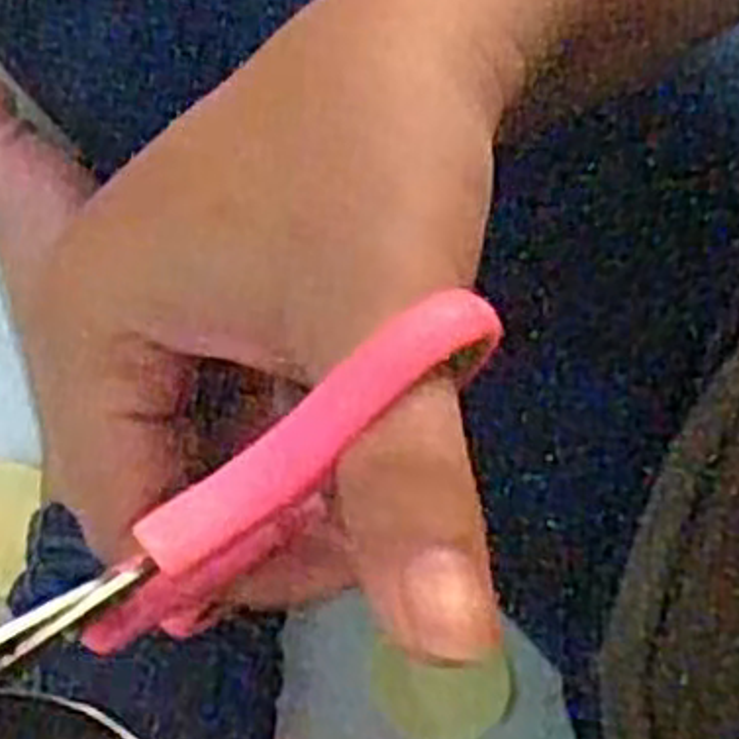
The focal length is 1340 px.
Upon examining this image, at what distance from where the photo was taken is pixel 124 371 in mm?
206

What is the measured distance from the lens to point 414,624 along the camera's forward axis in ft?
0.56

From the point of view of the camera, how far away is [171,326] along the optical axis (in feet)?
0.67

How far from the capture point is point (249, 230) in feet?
0.65

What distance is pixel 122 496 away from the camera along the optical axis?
213 mm

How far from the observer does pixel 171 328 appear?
0.20 meters

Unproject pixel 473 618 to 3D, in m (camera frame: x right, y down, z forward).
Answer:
(0.012, 0.030, 0.171)

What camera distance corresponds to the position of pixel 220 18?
0.44 meters

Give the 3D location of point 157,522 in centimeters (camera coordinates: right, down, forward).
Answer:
(-2.8, 2.0, 17.5)

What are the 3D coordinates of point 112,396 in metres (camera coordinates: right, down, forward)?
(-0.040, 0.004, 0.207)

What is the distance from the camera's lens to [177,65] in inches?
17.83

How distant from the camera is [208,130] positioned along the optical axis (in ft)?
0.71
